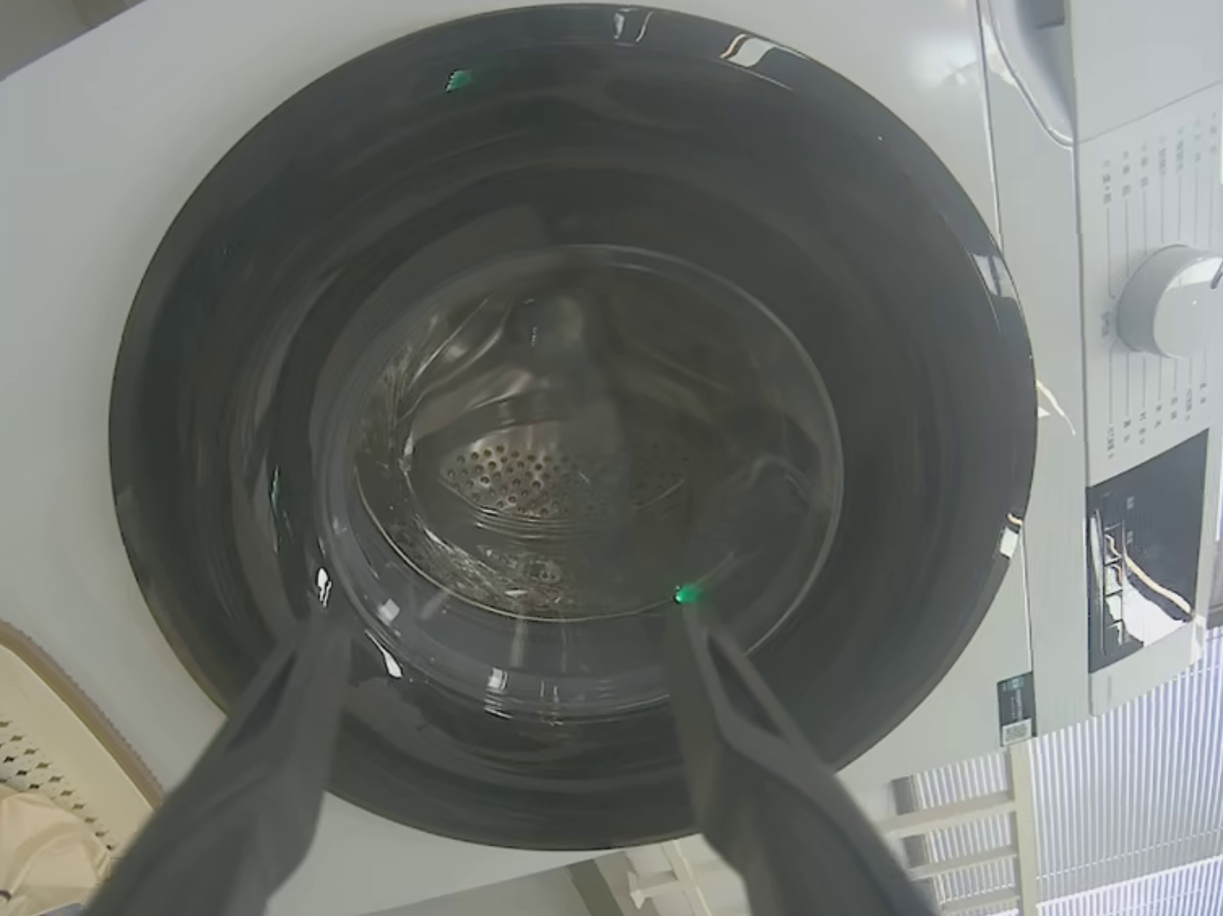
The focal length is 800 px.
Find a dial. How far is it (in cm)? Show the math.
Position in the image: (1171, 301)
Edge pixels: (1163, 354), (1188, 246)
Size in the image = sqrt((1188 - 1163)^2 + (354 - 246)^2) = 111 px
Physical size: about 5.3 cm
Depth = focal length * physical size / size in the image = 800 * 5.3 / 111 = 38.2 cm
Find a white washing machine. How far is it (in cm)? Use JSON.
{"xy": [132, 374], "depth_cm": 38.2}
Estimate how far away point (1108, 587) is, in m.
0.499
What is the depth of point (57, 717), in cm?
49.1
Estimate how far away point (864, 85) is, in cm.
35.1
